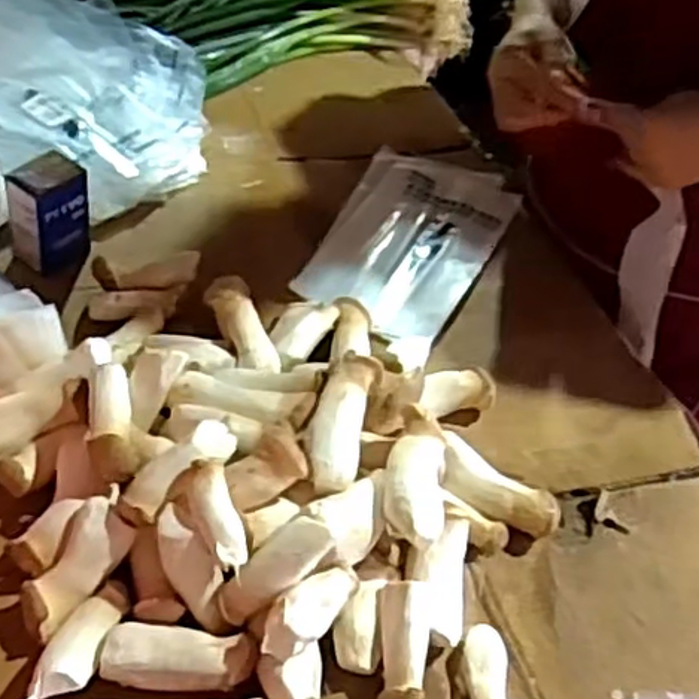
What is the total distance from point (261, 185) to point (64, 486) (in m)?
0.459

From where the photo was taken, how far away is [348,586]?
0.613m

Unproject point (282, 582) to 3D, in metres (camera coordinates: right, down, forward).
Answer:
(-0.044, 0.150, 0.588)

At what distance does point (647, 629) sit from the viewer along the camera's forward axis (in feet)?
2.247

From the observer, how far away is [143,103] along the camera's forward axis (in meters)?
1.021

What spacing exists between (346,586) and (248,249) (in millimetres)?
417

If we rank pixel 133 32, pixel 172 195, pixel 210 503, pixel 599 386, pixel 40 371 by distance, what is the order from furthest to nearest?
pixel 133 32 > pixel 172 195 > pixel 599 386 > pixel 40 371 > pixel 210 503

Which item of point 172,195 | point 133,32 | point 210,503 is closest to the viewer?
point 210,503

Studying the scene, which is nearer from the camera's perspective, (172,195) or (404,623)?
(404,623)

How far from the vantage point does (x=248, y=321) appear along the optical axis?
0.790 m

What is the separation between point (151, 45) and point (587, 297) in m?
0.567

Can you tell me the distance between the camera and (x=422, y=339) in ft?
2.870

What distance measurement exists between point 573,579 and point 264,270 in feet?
1.326

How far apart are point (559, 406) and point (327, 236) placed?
0.952 feet

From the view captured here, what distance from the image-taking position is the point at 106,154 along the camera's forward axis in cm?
94.8

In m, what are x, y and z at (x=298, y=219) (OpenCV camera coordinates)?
(-0.056, -0.136, 0.985)

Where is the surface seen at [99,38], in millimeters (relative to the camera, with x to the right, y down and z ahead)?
(-290, -360, 1055)

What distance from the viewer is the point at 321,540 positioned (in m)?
0.596

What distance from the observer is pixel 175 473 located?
612 mm

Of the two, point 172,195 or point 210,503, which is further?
point 172,195

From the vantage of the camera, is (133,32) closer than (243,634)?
No

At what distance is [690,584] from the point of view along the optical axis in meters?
0.727

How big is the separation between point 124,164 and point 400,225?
295 mm
